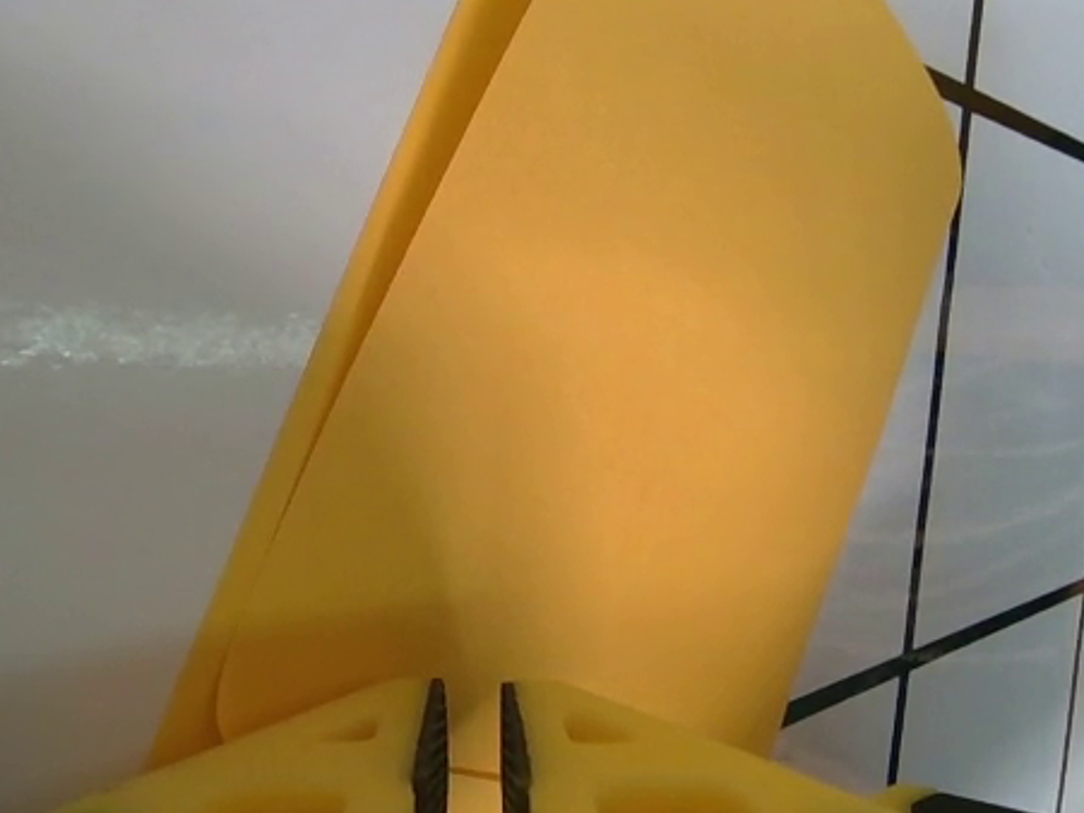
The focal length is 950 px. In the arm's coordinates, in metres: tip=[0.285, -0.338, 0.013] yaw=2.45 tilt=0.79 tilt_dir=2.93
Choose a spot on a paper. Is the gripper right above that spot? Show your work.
Paper: pixel (633, 347)
Where the gripper would land: (443, 706)
Gap right in the picture ~ 0.028 m
Gap up in the picture ~ 0.035 m
Picture right, in the arm's axes = (cos(yaw), sin(yaw)) = (cos(2.45), sin(2.45)) = (-0.770, 0.638)
Picture up, in the arm's axes = (-sin(yaw), cos(yaw)) = (-0.638, -0.770)
Move = gap right * picture right + gap up * picture up = 0.028 * (-0.770, 0.638) + 0.035 * (-0.638, -0.770) = (-0.044, -0.009) m
Goal = tip + move = (0.285, -0.338) + (-0.044, -0.009) = (0.241, -0.347) m
Distance to move = sqrt((-0.044)**2 + (-0.009)**2) = 0.045 m
Lined up (within 0.02 m)? 0.045 >= 0.02, so no
